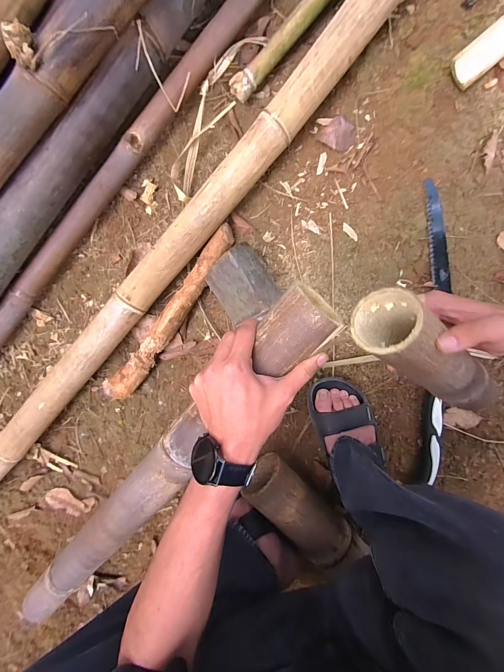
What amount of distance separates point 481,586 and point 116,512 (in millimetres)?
442

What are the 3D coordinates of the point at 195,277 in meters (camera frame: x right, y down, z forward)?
(-0.100, -0.104, 0.547)

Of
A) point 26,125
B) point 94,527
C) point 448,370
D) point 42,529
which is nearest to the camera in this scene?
point 448,370

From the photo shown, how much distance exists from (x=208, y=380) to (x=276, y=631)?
38.2cm

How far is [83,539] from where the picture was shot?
19.97 inches

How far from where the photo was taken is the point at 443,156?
54.1 cm

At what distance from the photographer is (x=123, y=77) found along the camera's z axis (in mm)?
462

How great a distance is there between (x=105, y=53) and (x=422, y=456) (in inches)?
33.30

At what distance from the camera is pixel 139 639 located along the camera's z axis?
0.278 metres

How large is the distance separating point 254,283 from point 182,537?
352 millimetres

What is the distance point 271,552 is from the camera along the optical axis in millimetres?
536

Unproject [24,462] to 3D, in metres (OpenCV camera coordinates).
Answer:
(-0.501, 0.277, 0.678)

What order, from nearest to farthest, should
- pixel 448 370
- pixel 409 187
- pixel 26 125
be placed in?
1. pixel 448 370
2. pixel 26 125
3. pixel 409 187

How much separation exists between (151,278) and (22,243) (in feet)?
0.727

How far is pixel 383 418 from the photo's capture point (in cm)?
60.7

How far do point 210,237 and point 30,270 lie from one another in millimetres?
339

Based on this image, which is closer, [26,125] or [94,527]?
[26,125]

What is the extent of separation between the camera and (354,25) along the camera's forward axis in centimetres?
45.1

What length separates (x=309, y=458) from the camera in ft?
1.985

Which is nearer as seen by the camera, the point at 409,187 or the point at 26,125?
the point at 26,125

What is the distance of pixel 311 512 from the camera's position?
53.8cm

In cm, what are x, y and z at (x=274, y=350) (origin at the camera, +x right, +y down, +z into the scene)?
(2.2, 1.4, 30.2)

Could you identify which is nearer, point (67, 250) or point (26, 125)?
point (26, 125)
